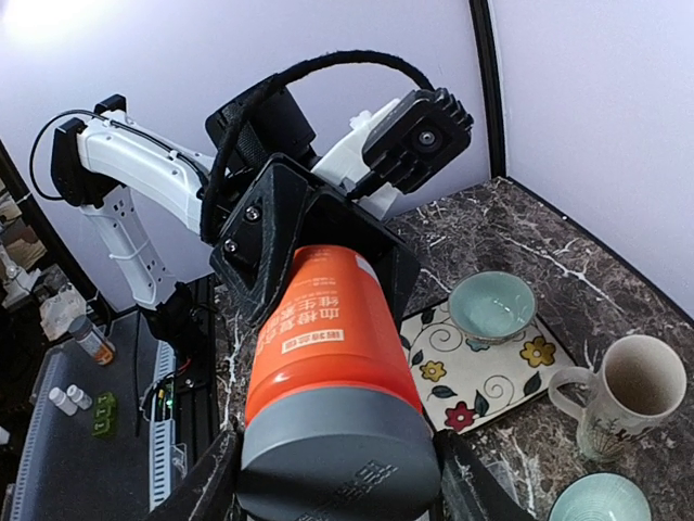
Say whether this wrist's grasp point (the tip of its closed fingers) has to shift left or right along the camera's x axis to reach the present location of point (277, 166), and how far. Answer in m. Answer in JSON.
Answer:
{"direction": "left", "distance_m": 0.029}

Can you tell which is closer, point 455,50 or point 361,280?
point 361,280

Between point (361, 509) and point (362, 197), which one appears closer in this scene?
point (361, 509)

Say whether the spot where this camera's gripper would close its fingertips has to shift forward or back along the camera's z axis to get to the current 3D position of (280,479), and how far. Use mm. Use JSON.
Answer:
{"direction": "back", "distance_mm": 19}

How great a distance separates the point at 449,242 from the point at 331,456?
0.647 metres

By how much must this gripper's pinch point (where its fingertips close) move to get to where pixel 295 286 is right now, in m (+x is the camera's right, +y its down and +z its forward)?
(-0.015, -0.043, 0.040)

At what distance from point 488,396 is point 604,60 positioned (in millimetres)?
528

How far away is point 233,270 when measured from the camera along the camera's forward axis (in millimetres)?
171

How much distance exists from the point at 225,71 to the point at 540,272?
65.1 cm

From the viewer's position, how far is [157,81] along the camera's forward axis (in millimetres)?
563

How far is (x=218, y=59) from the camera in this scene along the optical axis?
57.5cm

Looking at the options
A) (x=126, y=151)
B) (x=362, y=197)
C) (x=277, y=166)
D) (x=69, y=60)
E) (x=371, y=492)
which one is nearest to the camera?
(x=371, y=492)

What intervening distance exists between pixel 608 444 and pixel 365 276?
345 millimetres

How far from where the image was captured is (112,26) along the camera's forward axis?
476 mm

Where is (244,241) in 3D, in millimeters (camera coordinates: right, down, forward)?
(-46, -10, 181)

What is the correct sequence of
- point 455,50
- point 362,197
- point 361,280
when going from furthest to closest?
point 455,50
point 362,197
point 361,280

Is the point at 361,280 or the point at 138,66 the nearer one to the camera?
the point at 361,280

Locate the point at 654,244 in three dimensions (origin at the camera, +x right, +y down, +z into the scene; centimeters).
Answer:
(51.2, -2.7, 44.8)

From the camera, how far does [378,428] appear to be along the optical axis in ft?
0.240

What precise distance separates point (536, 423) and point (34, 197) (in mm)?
956

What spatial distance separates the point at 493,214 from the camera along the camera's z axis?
2.312ft

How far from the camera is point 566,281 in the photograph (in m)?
0.524

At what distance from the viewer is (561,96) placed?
0.545 metres

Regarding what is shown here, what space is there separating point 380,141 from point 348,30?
22.58 inches

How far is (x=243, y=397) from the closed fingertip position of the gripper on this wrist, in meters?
0.482

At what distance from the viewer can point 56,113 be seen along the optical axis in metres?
0.524

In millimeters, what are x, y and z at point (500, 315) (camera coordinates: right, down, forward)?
(225, 74, 475)
